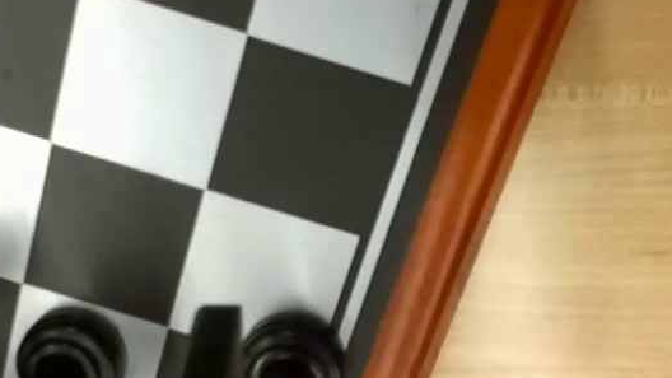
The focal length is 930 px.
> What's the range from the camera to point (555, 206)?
It's about 24.4 cm away.
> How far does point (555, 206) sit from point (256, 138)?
8.1 cm or so.
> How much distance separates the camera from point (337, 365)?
Depth: 23.2 cm.
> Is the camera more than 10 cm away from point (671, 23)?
yes
